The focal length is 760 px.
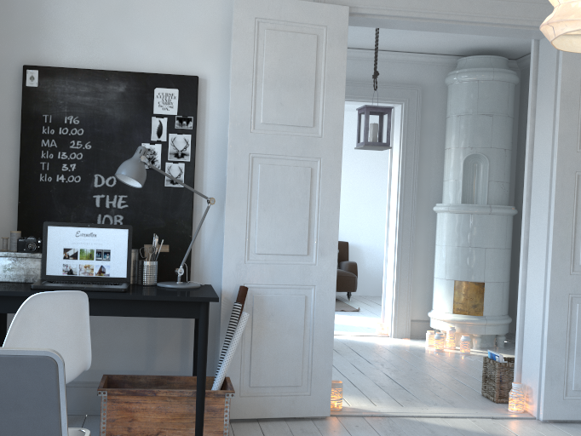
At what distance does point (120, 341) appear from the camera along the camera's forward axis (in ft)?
13.7

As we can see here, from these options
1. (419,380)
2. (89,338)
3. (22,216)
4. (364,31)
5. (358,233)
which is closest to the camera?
(89,338)

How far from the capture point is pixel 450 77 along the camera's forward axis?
7305 millimetres

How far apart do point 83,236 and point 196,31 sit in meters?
1.34

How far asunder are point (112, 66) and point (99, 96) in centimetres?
20

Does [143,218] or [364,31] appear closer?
[143,218]

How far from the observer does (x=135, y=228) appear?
413 cm

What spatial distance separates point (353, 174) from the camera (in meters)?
11.6

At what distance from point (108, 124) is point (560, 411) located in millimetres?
3095

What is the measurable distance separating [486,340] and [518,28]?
11.5 feet

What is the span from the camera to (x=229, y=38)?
4.27 m

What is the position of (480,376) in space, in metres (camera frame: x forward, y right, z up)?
(5.80, 1.44, -1.21)

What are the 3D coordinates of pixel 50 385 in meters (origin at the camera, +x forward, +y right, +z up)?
(1.82, -0.59, -0.41)

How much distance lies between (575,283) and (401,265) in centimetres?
307

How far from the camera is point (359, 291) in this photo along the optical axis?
1162cm

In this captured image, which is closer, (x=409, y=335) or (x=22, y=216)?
(x=22, y=216)

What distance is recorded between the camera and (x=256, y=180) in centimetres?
416

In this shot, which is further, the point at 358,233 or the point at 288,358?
the point at 358,233

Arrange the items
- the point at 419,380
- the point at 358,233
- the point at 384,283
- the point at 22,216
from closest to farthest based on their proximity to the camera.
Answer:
the point at 22,216, the point at 419,380, the point at 384,283, the point at 358,233

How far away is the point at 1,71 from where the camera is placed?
4.07m

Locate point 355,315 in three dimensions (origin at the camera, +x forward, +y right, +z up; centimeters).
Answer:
(920, 79, -119)

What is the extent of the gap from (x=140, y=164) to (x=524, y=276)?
2581 millimetres

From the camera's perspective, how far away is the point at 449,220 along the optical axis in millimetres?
7195
